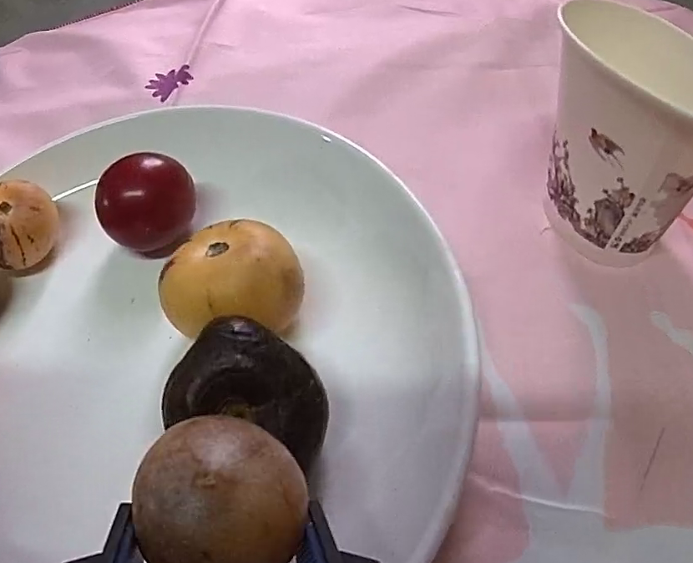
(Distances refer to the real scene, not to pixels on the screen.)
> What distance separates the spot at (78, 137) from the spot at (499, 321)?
roughly 20.6 centimeters
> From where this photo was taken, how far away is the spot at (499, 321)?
roughly 17.7 centimeters
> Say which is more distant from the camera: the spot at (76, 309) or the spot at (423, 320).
the spot at (76, 309)
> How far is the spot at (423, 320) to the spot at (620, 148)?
roughly 8.8 centimeters
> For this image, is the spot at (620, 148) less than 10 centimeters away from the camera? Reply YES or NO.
NO
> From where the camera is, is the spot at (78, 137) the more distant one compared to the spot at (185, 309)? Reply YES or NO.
YES
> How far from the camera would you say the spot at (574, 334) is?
roughly 17.1 centimeters
